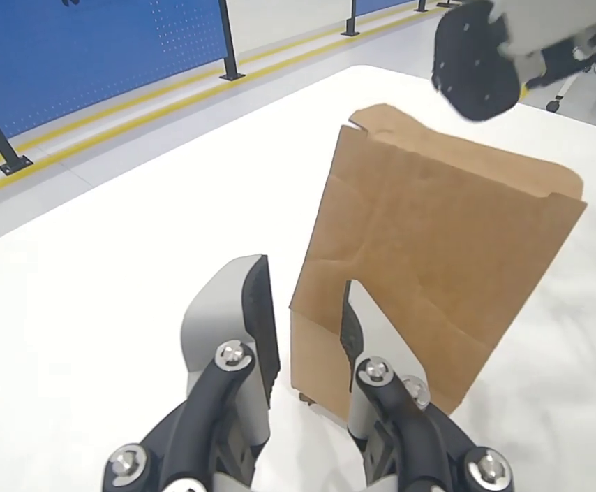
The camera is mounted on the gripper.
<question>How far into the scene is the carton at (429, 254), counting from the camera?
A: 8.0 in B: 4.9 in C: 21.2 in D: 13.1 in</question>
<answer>B</answer>
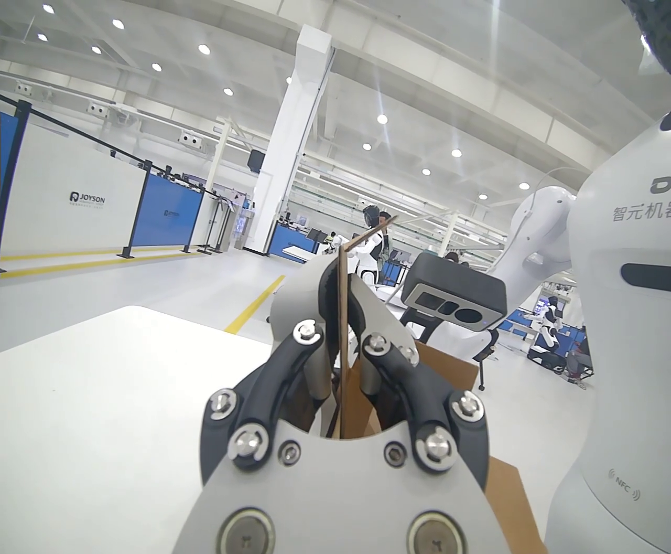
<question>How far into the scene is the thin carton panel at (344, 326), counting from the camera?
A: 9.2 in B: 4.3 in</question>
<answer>B</answer>
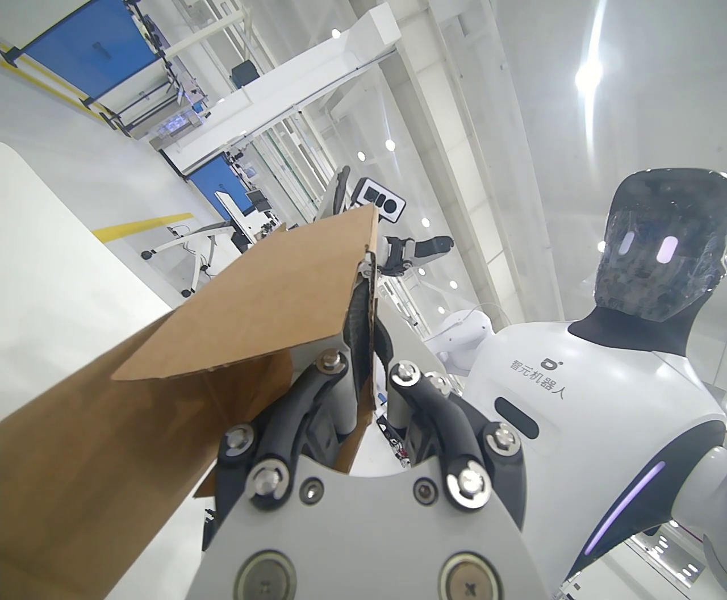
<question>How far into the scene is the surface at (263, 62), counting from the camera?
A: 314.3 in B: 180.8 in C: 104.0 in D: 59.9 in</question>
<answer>B</answer>
